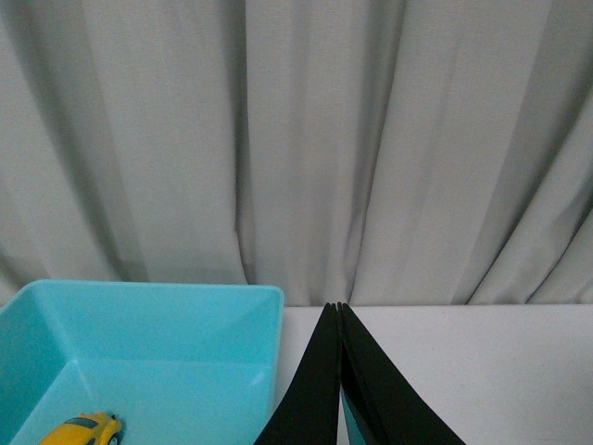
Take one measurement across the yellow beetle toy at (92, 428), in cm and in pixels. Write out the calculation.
Real span ≈ 5.5 cm
Opposite edges: (54, 428), (121, 428)
Span in the image = 121 - 54 = 67 px
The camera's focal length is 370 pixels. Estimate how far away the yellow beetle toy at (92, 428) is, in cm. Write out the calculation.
Distance from the camera = focal length × real span / span in the image = 370 × 5.5 / 67 = 30.4 cm
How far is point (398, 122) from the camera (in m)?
0.321
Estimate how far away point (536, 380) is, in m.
0.387
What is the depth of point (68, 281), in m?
0.347
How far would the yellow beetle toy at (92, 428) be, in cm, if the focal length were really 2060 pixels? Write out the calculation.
Distance from the camera = focal length × real span / span in the image = 2060 × 5.5 / 67 = 169.1 cm
